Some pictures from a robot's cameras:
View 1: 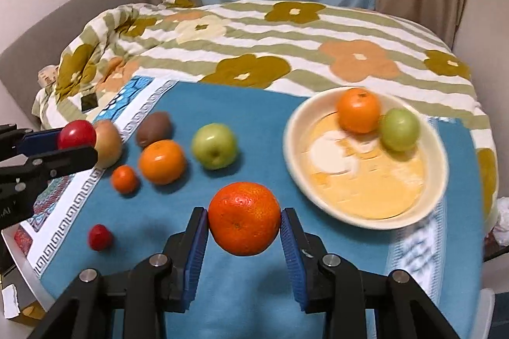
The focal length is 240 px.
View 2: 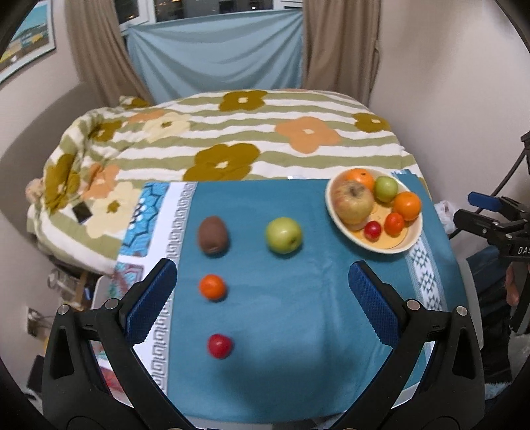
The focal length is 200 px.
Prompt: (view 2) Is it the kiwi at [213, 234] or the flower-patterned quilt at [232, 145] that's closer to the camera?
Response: Should be the kiwi.

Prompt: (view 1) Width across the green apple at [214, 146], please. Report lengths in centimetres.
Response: I'd estimate 5.3 centimeters.

